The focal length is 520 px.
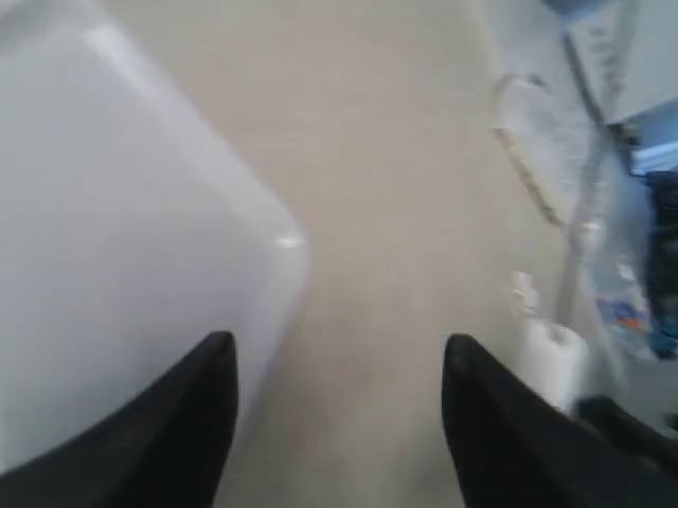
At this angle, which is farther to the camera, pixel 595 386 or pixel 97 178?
pixel 595 386

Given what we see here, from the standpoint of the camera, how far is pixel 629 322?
0.837m

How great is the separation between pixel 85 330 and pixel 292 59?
25.0 cm

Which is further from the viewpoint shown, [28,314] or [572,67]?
[572,67]

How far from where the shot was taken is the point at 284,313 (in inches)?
10.78

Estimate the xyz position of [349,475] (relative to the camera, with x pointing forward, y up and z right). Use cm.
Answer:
(28.5, -13.4, 0.6)

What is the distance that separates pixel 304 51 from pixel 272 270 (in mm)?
193

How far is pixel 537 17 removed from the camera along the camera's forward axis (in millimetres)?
1218

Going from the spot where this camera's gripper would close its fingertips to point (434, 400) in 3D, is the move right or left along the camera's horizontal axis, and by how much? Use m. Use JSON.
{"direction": "right", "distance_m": 0.068}

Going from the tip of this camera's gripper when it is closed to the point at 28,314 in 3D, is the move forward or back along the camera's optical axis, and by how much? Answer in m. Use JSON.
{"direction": "forward", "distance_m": 0.063}

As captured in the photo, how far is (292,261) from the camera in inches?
11.49

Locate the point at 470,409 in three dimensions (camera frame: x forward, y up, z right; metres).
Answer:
(0.098, -0.034, 0.025)

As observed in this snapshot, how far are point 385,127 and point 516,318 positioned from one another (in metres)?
0.251

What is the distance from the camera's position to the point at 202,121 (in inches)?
10.68

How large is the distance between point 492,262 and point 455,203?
3.13 inches

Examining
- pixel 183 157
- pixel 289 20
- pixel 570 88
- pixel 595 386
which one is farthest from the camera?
pixel 570 88

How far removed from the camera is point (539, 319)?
0.597m

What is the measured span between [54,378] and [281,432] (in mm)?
114

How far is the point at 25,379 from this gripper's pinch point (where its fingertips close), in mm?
121

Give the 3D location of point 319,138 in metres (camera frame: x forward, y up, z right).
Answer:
(0.371, 0.066, -0.013)

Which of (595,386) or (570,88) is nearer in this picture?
(595,386)

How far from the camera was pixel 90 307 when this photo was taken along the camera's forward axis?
0.201 m

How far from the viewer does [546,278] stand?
0.672 meters

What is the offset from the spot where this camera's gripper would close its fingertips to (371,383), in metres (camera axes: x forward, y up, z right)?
(0.206, -0.064, 0.019)

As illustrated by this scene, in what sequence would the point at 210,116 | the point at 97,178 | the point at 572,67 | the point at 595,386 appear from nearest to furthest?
the point at 97,178 → the point at 210,116 → the point at 595,386 → the point at 572,67

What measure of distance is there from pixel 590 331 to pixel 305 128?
58.8 centimetres

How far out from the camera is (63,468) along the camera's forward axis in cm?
6.6
